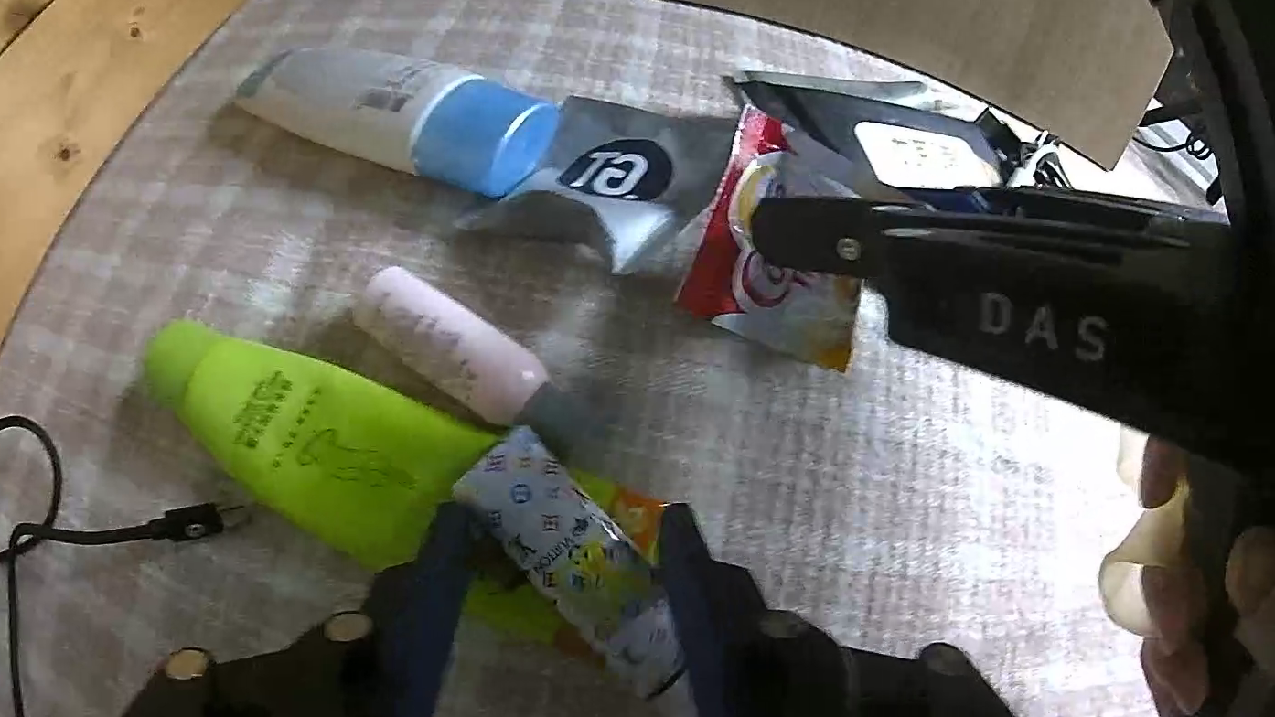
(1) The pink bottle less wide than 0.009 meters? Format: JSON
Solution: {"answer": false}
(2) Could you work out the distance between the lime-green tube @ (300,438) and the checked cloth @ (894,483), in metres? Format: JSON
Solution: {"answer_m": 0.163}
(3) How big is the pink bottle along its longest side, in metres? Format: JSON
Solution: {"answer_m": 0.068}
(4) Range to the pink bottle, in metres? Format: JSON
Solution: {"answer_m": 0.139}
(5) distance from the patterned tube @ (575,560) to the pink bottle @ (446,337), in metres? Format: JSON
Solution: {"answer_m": 0.063}
